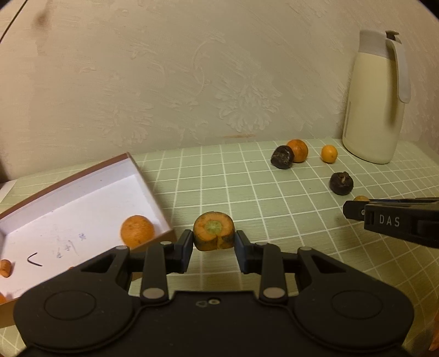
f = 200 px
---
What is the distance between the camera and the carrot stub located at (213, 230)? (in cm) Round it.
16
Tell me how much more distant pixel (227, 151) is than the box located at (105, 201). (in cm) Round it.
10
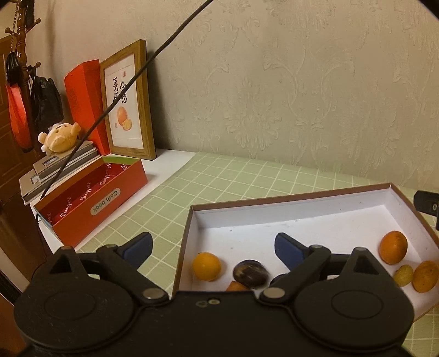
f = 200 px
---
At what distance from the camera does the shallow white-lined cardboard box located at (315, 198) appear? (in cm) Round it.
27
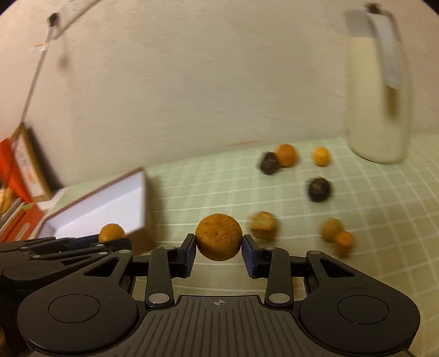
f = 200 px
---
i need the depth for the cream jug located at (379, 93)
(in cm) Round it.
21
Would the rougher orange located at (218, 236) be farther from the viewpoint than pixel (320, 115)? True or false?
False.
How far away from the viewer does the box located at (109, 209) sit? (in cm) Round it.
42
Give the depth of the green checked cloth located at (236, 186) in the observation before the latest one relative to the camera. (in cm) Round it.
38
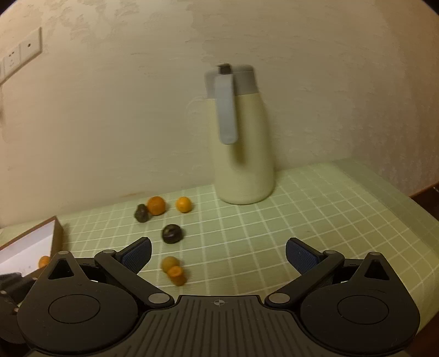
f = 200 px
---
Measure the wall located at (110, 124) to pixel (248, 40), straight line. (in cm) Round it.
39
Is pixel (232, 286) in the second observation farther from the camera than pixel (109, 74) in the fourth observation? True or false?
False.
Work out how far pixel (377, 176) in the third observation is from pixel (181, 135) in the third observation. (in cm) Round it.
43
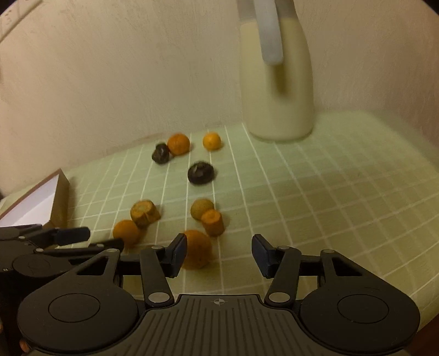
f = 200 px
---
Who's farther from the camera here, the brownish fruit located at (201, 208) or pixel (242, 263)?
brownish fruit located at (201, 208)
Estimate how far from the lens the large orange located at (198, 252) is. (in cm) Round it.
19
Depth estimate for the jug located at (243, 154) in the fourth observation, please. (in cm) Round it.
37
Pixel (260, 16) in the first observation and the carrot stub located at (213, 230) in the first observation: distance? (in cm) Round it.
39
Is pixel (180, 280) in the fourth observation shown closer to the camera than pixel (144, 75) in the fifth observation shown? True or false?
True.
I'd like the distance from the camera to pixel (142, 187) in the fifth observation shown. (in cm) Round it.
33
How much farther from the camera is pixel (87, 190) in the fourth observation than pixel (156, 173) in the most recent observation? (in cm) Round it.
16
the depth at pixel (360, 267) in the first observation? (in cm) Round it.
17
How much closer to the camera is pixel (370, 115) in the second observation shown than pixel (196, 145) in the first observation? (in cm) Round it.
15
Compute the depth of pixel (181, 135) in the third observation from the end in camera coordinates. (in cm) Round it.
49
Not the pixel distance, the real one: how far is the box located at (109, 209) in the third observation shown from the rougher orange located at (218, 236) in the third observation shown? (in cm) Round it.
37
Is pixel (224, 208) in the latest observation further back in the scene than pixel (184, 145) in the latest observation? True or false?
False.
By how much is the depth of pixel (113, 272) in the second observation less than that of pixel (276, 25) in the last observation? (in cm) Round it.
12
